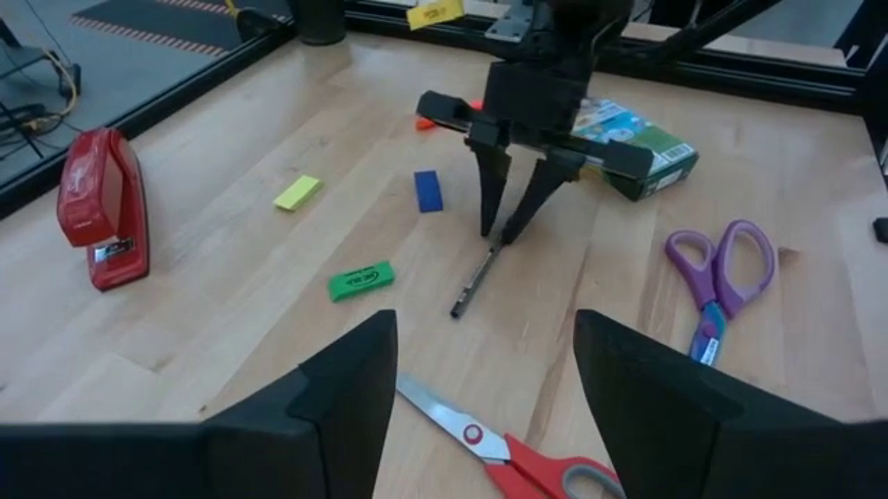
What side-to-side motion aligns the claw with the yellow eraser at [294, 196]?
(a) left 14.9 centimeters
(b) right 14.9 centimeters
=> a
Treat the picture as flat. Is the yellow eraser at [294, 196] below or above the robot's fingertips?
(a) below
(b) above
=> b
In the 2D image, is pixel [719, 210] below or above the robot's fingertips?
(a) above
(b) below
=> a
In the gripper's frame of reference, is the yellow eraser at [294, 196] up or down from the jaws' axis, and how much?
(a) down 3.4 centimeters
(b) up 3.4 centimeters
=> a
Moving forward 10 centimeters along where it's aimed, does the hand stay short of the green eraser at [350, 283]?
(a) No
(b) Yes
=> b
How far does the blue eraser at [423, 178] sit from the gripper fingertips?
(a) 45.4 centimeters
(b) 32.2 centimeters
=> b
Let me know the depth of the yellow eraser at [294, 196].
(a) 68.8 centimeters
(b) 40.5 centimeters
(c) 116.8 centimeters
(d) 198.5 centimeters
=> b
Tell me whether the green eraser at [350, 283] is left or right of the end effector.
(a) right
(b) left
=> b
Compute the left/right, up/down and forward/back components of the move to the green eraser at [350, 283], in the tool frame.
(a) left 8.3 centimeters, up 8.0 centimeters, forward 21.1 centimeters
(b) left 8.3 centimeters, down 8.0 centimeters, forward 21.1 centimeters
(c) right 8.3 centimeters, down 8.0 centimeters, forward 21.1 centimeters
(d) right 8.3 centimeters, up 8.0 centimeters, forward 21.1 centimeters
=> b
